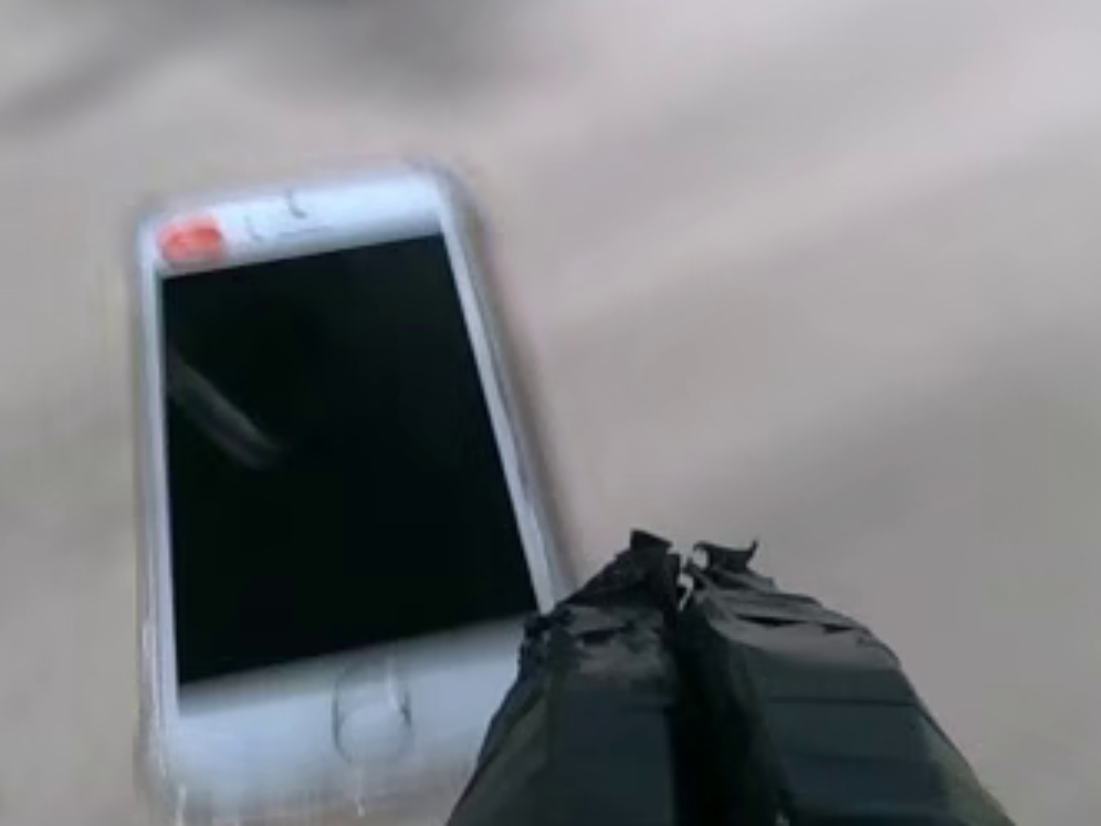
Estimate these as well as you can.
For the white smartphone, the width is 64 mm.
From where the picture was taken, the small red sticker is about 247 mm away.
